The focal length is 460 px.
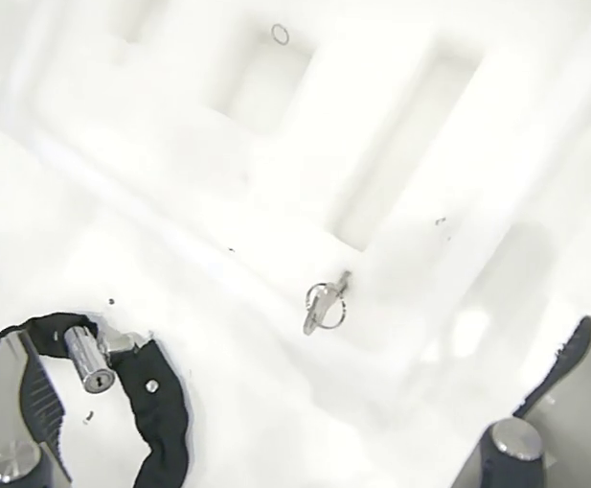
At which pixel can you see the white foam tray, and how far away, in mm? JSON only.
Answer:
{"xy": [548, 58], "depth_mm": 202}

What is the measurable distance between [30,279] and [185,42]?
0.20 meters

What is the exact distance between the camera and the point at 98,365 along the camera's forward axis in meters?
0.26

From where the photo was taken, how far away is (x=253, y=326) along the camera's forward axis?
0.27m

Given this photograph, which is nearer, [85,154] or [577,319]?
[577,319]

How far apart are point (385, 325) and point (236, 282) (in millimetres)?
79

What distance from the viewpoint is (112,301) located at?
30.5 cm

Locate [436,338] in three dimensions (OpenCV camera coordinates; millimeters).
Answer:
(72, 49, 234)

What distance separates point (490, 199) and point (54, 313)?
0.931 feet

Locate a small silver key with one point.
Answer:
(327, 303)

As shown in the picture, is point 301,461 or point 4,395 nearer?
point 4,395

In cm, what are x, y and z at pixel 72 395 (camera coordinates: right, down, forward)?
(-16.1, 10.7, 31.0)

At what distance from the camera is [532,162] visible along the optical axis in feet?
0.65

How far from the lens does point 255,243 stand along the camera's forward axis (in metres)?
0.23

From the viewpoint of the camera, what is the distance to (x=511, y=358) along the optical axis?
219 millimetres

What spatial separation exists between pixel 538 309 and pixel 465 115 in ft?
0.32

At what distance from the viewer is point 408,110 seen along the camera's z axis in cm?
22.2

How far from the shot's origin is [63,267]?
323 mm

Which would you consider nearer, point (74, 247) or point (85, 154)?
point (85, 154)
